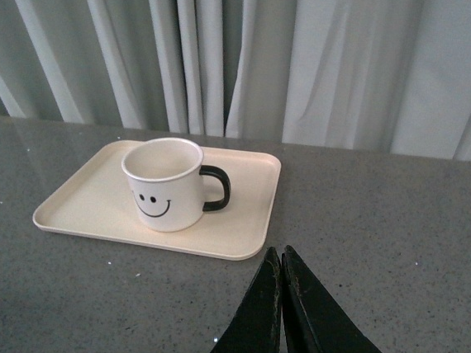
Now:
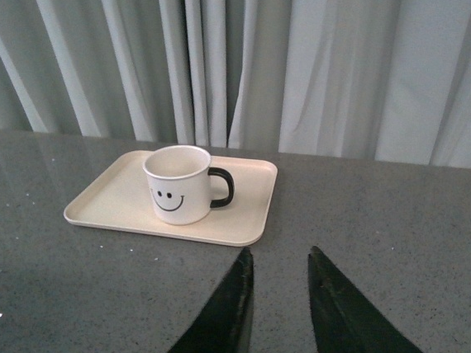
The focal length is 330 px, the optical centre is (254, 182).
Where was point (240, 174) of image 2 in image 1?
[238, 170]
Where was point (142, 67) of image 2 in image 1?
[127, 44]
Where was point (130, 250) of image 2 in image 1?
[108, 263]
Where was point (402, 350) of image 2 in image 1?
on the gripper
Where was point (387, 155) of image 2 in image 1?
[405, 147]
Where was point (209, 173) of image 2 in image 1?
[201, 173]
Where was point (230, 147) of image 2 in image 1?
[228, 136]
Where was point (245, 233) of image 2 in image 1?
[243, 244]
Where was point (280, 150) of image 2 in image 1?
[284, 140]
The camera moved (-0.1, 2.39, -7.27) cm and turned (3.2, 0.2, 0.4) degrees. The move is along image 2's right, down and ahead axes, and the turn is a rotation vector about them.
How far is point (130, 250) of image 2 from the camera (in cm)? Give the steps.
Match in image 1: (108, 263)
Lens distortion: small
Without the rotation = (108, 263) rotated by (-3.2, -0.2, -0.4) degrees = (105, 284)
Shift in y = 284 − 250 = 34 px
Pixels from centre = 284 − 182 = 102 px
Depth = (focal length × move down − pixels from centre × move ahead) / shift = (330 × 2.39 − 102 × (-7.27)) / 34 = (788.7 − (-741.54)) / 34 = 1530.24 / 34 = 45.0 cm
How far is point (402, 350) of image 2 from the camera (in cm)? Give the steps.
Match in image 1: it moves with the camera, so can't triangulate
Estimated depth ≈ 6.1 cm
